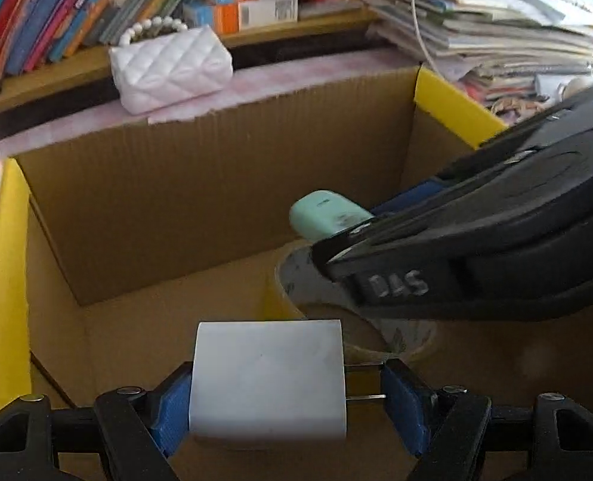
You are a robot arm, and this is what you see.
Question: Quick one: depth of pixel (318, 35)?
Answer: About 575 millimetres

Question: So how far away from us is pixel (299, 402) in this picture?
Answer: About 123 millimetres

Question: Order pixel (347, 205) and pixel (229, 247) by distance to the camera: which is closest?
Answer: Pixel (347, 205)

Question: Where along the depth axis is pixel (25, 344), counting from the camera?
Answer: About 129 millimetres

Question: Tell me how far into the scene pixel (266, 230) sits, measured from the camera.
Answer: About 285 millimetres

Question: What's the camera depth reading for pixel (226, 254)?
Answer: About 284 millimetres

